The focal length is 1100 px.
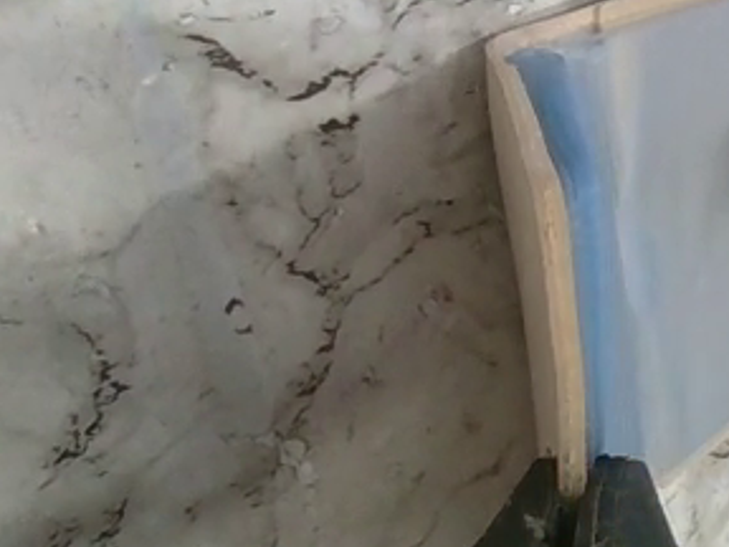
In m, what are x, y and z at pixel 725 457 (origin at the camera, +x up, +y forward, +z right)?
(-0.044, 0.251, 0.086)

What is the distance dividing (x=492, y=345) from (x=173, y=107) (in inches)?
2.84

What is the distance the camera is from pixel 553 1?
0.192 meters

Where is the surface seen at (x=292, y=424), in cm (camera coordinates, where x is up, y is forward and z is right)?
(-2.3, 17.6, -1.0)

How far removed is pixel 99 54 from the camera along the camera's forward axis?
15.0 cm

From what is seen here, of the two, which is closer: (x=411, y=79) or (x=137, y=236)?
(x=137, y=236)

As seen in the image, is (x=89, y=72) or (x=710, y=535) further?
(x=710, y=535)

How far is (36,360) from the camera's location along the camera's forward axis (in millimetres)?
151

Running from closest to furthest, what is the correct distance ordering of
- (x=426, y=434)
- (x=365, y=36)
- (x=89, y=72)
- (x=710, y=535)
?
(x=89, y=72)
(x=365, y=36)
(x=426, y=434)
(x=710, y=535)

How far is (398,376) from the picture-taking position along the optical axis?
0.613 ft

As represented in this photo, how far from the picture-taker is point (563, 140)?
0.573 ft

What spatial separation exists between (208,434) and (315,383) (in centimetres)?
1.8

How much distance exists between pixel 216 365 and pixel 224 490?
19 mm

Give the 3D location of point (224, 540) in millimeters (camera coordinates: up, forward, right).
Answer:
(-40, 173, -20)

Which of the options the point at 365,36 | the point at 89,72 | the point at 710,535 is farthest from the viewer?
the point at 710,535

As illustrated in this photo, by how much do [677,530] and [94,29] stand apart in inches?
6.59

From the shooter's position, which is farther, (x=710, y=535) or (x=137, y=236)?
(x=710, y=535)

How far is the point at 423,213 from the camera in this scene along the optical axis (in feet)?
0.603

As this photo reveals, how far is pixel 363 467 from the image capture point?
18.6 centimetres

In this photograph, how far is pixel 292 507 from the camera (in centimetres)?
17.9

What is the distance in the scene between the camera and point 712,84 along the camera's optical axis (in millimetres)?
213
